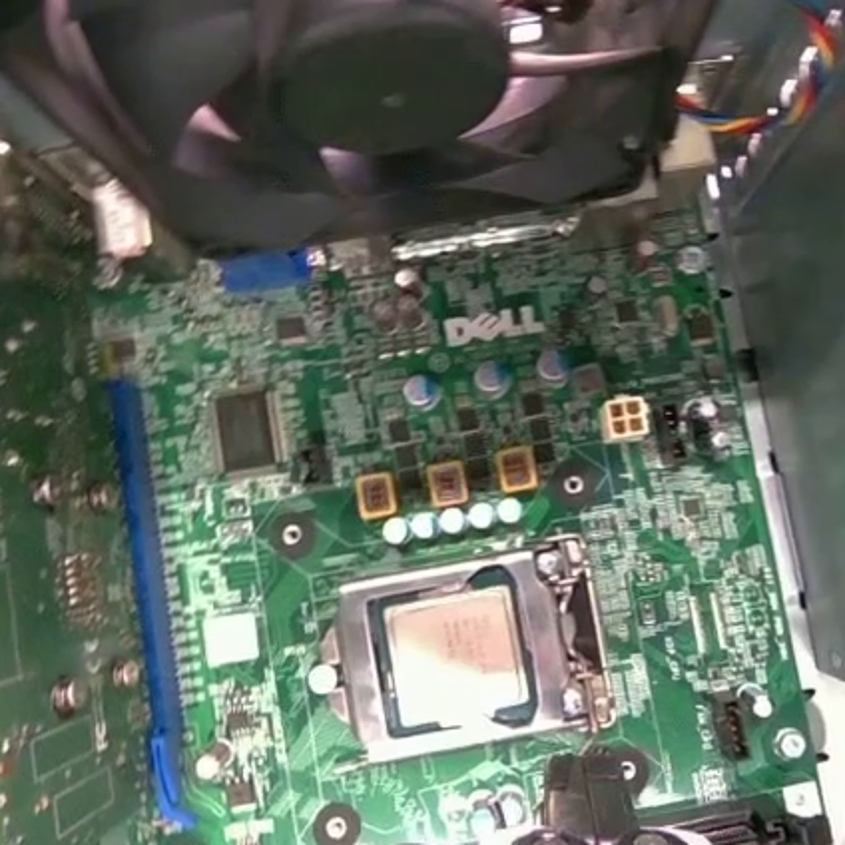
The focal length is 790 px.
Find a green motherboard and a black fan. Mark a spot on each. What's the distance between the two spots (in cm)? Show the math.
Green motherboard: at (357, 527), depth ≈ 20.8 cm
Black fan: at (281, 104), depth ≈ 11.9 cm
Offset in the image plane ≈ 7.3 cm
Depth offset = 20.8 - 11.9 = 8.9 cm
Distance = sqrt(offset in the image plane^2 + depth offset^2) = sqrt(7.3^2 + 8.9^2) = 11.5 cm
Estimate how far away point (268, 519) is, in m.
0.207
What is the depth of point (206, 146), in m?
0.143
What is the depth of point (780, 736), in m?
0.205
